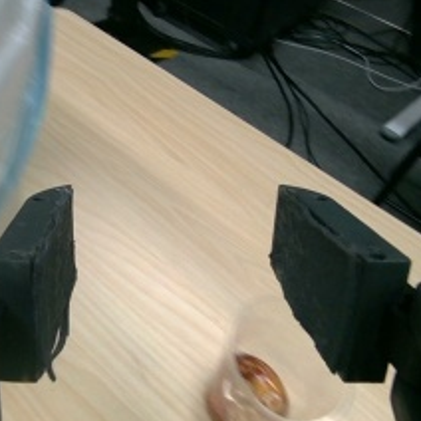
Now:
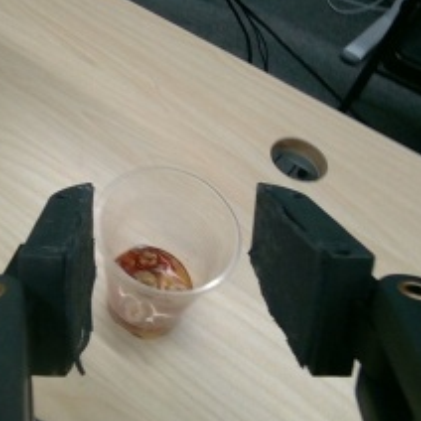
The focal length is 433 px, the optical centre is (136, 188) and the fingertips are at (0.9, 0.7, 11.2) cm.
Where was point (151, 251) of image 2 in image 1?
[248, 358]
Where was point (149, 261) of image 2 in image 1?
[246, 368]
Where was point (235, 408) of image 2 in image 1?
out of view
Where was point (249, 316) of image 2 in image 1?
out of view
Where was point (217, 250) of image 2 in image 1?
[325, 384]
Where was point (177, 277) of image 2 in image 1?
[271, 384]
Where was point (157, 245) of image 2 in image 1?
[253, 353]
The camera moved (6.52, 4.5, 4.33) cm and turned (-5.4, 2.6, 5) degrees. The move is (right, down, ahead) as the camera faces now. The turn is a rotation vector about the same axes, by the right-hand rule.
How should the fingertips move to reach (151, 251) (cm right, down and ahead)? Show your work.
Match in image 1: (248, 358)
Lens distortion: small
Corrected for the turn = (248, 358) rotated by (5.4, -2.6, -5) degrees = (236, 302)
Shift in x = 236 - 151 = 85 px
Pixels from centre = 236 - 136 = 100 px
Depth = (focal length * move right - pixels from centre * move ahead) / shift = (433 * 6.52 - 100 * 4.33) / 85 = (2823.16 - 433) / 85 = 2390.16 / 85 = 28.1 cm
Right of the camera = (x - centre x) * depth / focal length = (151 - 136) * 28.1 / 433 = 1.0 cm
Down from the camera = (y - centre y) * depth / focal length = (251 - 188) * 28.1 / 433 = 4.1 cm
From the fingertips = (right, down, depth) - fingertips = (1.0, 4.1, 28.1) - (0.9, 0.7, 11.2) = (0.1, 3.4, 16.9) cm
Between the fingers? no
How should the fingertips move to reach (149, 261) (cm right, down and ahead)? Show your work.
Match in image 1: (246, 368)
Lens distortion: small
Corrected for the turn = (246, 368) rotated by (5.4, -2.6, -5) degrees = (235, 311)
Shift in x = 235 - 149 = 86 px
Pixels from centre = 235 - 136 = 99 px
Depth = (focal length * move right - pixels from centre * move ahead) / shift = (433 * 6.52 - 99 * 4.33) / 86 = (2823.16 - 428.67) / 86 = 2394.49 / 86 = 27.8 cm
Right of the camera = (x - centre x) * depth / focal length = (149 - 136) * 27.8 / 433 = 0.8 cm
Down from the camera = (y - centre y) * depth / focal length = (261 - 188) * 27.8 / 433 = 4.7 cm
From the fingertips = (right, down, depth) - fingertips = (0.8, 4.7, 27.8) - (0.9, 0.7, 11.2) = (-0.1, 4.0, 16.6) cm
Between the fingers? no
